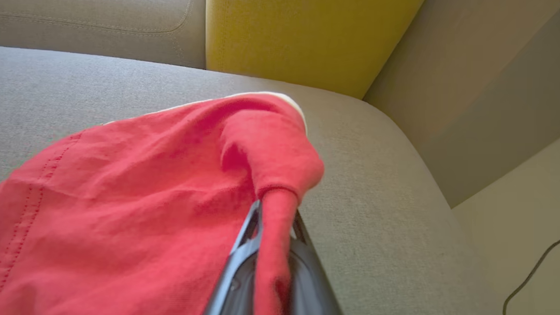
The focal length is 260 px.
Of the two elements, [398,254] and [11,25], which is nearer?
[398,254]

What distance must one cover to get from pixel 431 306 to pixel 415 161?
0.636ft

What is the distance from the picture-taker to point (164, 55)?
45.5 centimetres

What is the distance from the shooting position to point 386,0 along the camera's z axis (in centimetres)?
37.3

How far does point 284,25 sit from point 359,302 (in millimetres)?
381

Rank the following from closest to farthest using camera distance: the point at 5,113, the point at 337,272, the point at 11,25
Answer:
the point at 337,272 → the point at 5,113 → the point at 11,25

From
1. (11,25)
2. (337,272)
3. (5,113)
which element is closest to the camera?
(337,272)

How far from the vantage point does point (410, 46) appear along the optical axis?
448 millimetres

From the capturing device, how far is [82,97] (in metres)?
0.27

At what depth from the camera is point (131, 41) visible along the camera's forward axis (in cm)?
44.0

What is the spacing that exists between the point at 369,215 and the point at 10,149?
32.5cm

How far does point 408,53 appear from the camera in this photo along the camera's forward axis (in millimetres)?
455

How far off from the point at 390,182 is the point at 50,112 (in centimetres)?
36.4

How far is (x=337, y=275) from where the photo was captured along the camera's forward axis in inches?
7.73

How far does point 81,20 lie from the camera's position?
42.1 cm

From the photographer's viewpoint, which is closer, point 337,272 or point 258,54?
point 337,272

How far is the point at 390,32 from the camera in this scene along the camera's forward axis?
403 mm

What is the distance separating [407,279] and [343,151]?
155 mm

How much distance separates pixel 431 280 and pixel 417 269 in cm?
1.4

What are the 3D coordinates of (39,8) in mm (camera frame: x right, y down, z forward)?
(-394, -246, 409)

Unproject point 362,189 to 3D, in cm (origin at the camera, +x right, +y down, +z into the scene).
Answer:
(8.8, 3.5, 27.3)

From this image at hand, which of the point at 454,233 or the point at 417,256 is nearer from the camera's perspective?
the point at 417,256

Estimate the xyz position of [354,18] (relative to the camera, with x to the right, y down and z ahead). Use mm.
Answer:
(105, -198, 389)
